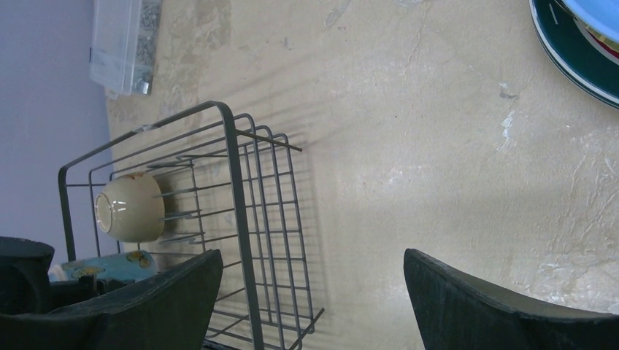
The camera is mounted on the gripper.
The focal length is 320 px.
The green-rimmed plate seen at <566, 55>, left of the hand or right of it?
Right
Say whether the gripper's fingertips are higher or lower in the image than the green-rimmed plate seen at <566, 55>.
Lower
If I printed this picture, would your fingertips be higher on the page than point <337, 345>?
Yes
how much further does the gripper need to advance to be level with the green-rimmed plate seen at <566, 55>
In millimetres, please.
Around 96 millimetres
